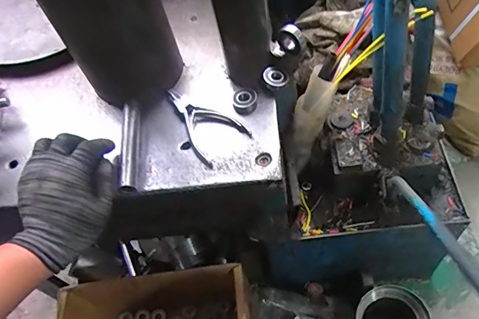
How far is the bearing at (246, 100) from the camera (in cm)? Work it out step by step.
Edges: (245, 88), (245, 115)
Actual size ≈ 3.6 cm
Apparent size = 115 - 88 = 27 px
Focal length ≈ 410 px
Depth = focal length * actual size / apparent size = 410 * 3.6 / 27 = 54.7 cm
